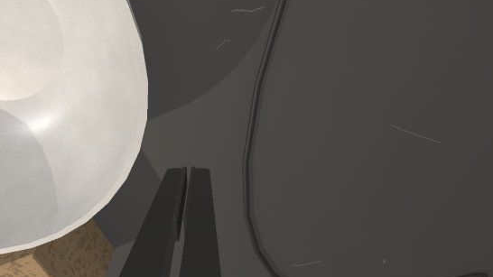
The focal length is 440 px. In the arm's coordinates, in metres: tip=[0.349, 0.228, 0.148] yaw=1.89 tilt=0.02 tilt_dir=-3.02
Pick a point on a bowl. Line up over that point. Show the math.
Bowl: pixel (31, 70)
Going straight down, the gripper lands at: (211, 26)
Gap right in the image ≈ -0.099 m
Gap up in the image ≈ -0.024 m
Image right, in the arm's axes = (cos(yaw), sin(yaw)) = (cos(1.89), sin(1.89)) = (-0.314, 0.949)
Image up, in the arm's axes = (-sin(yaw), cos(yaw)) = (-0.949, -0.314)
Move = gap right × image right + gap up × image up = -0.099 × (-0.314, 0.949) + (-0.024) × (-0.949, -0.314) = (0.054, -0.086) m
Target = tip + move = (0.349, 0.228) + (0.054, -0.086) = (0.403, 0.142) m
Distance to move = √(0.054² + (-0.086)²) = 0.102 m
Lined up to begin with (within 0.02 m)? 0.102 ≥ 0.02, so no
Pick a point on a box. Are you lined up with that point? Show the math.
Box: pixel (32, 276)
Going straight down, the gripper lands at: (211, 26)
Gap right in the image ≈ -0.094 m
Gap up in the image ≈ -0.118 m
Image right, in the arm's axes = (cos(yaw), sin(yaw)) = (cos(1.89), sin(1.89)) = (-0.314, 0.949)
Image up, in the arm's axes = (-sin(yaw), cos(yaw)) = (-0.949, -0.314)
Move = gap right × image right + gap up × image up = -0.094 × (-0.314, 0.949) + (-0.118) × (-0.949, -0.314) = (0.141, -0.052) m
Target = tip + move = (0.349, 0.228) + (0.141, -0.052) = (0.490, 0.176) m
Distance to move = √(0.141² + (-0.052)²) = 0.150 m
Lined up (within 0.02 m)? 0.150 ≥ 0.02, so no
